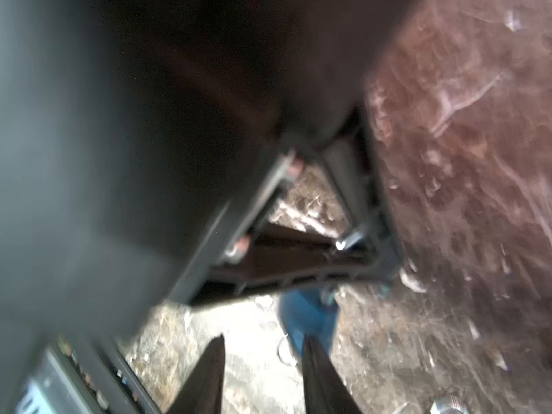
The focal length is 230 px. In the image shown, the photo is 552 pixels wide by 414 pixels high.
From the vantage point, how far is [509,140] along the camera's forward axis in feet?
0.672

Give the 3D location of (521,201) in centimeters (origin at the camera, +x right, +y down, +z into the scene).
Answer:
(19.8, -0.4, 20.1)

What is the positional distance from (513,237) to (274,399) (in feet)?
0.777

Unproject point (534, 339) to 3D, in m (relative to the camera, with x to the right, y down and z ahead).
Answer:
(0.203, 0.097, 0.192)

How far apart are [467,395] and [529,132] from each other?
0.205 m

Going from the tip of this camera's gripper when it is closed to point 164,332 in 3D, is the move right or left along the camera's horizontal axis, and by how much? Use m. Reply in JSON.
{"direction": "left", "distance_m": 0.101}

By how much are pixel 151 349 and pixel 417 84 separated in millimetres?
335

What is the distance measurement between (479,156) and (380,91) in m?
0.096

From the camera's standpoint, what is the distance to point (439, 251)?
0.202 metres

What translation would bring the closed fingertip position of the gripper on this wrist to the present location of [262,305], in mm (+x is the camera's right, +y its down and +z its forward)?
(-6, 31, 117)

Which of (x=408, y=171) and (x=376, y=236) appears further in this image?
(x=408, y=171)

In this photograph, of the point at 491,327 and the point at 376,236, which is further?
the point at 491,327

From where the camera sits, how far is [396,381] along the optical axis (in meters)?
0.197

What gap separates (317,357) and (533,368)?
233 millimetres

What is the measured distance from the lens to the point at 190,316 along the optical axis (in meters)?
0.213

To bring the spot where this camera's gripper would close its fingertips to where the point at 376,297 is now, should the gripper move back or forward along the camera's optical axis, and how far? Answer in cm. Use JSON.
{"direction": "forward", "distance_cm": 11.1}

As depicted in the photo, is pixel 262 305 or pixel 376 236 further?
pixel 262 305

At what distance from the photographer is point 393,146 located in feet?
0.693

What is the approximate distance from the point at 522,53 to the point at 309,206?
0.208 metres

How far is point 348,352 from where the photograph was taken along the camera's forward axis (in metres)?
0.201

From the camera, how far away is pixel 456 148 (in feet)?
0.680

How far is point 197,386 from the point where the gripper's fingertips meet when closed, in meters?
0.034

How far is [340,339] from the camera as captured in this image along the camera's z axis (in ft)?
0.664

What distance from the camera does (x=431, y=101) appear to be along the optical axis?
0.212m

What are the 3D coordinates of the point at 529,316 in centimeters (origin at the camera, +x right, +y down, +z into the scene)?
(20.0, 8.1, 19.4)
